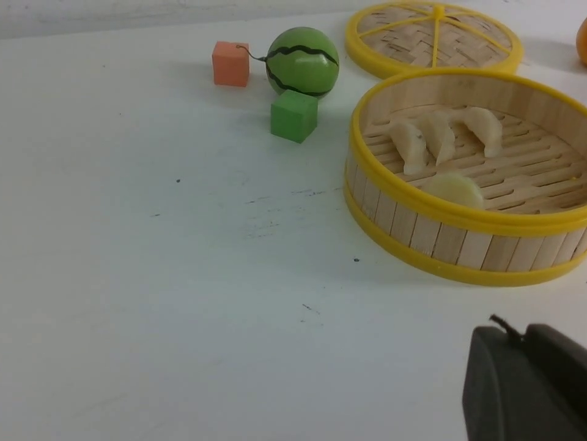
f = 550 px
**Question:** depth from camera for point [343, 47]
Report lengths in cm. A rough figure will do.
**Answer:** Approximately 70cm.

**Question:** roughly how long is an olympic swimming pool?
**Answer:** 50 metres

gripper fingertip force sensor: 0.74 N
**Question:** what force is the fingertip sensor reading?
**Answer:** 0.74 N

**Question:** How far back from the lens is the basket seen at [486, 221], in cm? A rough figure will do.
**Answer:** Looks like 37cm.

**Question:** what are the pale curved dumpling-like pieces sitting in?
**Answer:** the round steamer basket with yellow rims

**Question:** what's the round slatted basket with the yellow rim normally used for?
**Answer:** steaming food

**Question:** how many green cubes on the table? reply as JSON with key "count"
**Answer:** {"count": 1}

